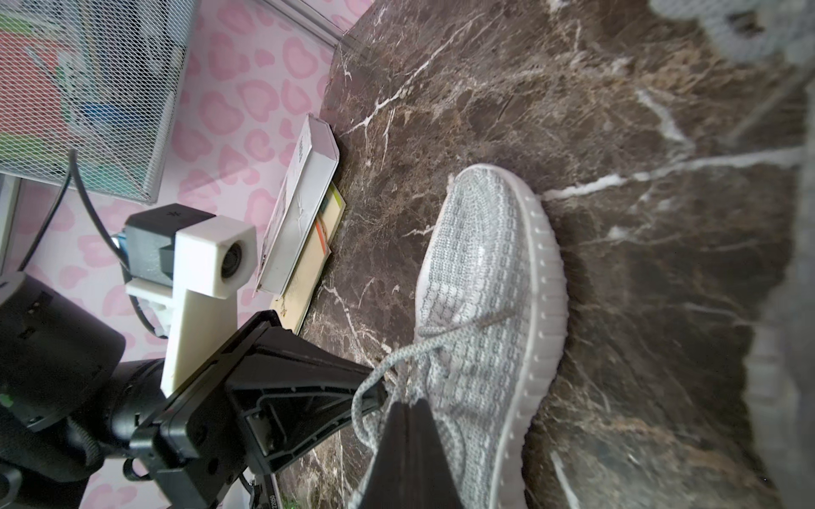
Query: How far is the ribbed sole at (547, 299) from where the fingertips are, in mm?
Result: 82 millimeters
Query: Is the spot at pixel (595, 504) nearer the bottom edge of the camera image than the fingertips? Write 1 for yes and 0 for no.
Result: 1
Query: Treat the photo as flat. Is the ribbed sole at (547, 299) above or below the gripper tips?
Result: above
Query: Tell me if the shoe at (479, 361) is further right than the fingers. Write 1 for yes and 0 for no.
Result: 1
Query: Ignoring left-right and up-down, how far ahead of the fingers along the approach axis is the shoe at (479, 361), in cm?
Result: 3.6 centimeters
